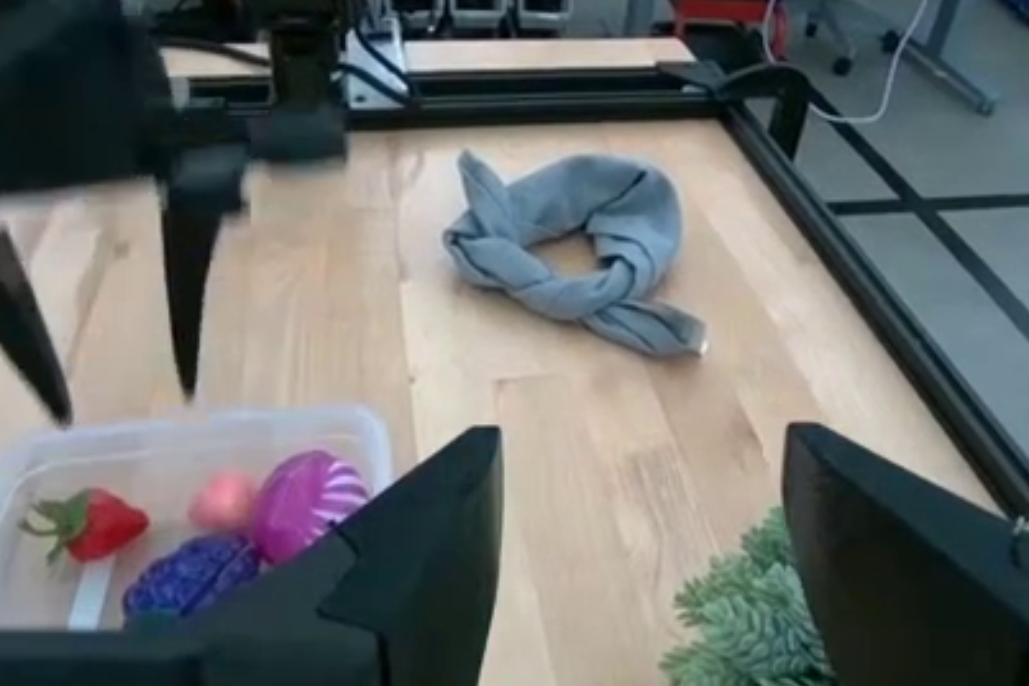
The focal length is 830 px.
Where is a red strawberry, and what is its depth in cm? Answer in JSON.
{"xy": [93, 520], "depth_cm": 36.1}
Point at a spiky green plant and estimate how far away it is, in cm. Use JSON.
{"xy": [748, 669], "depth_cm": 24.4}
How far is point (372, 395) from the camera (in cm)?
46.8
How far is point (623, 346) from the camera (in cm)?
51.5
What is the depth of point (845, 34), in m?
3.181
